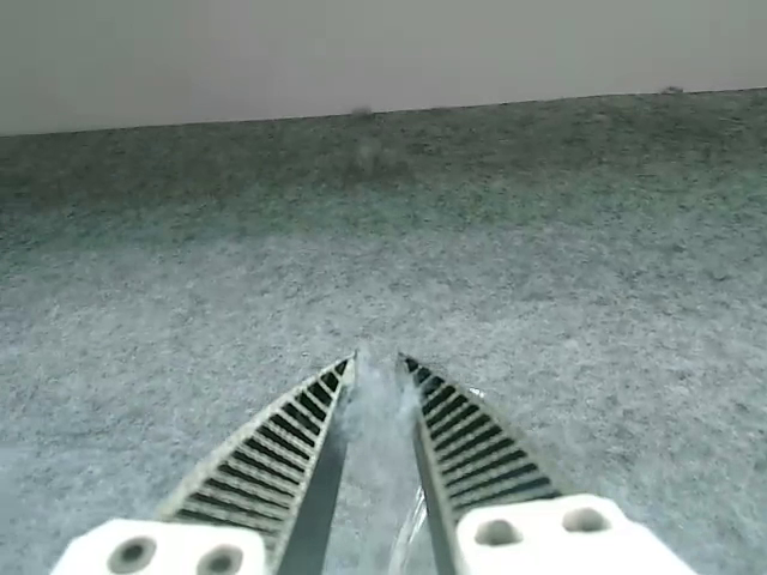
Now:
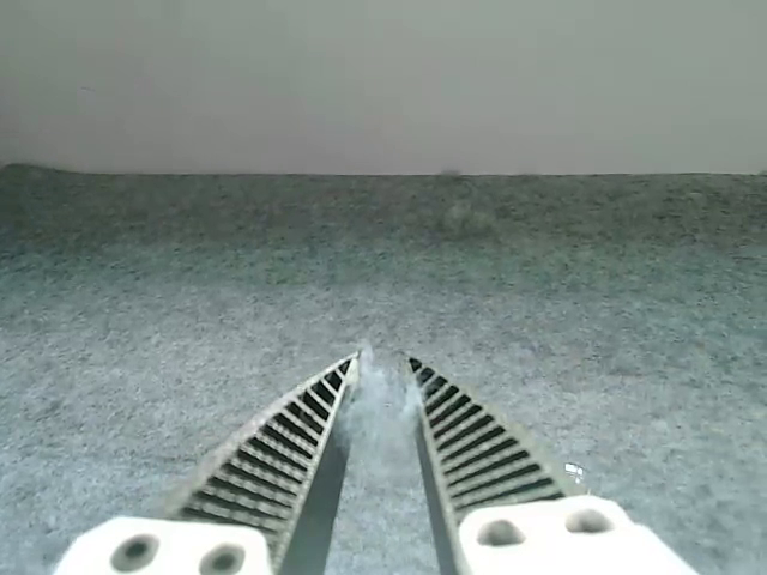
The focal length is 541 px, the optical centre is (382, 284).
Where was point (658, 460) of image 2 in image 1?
[570, 378]
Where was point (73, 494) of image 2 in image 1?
out of view
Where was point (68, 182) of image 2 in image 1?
out of view
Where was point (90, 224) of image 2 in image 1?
out of view
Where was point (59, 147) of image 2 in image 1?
out of view
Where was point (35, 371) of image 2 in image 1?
out of view
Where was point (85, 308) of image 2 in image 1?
out of view
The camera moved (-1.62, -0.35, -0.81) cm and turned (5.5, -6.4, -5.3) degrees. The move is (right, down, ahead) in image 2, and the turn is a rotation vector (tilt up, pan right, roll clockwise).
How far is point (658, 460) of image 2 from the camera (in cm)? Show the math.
In image 1: (570, 378)
Lens distortion: small
With the camera's turn undone = (570, 378) rotated by (-5.5, 6.4, 5.3) degrees = (633, 460)
Shift in x = 633 - 658 = -25 px
Pixels from centre = 633 - 382 = 251 px
Depth = (focal length × move right - pixels from centre × move ahead) / shift = (541 × (-1.62) - 251 × (-0.81)) / (-25) = (-876.42 - (-203.31)) / (-25) = -673.11 / (-25) = 26.9 cm
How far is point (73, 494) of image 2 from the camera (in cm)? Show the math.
In image 1: out of view, so can't triangulate
Estimated depth ≈ 28.2 cm
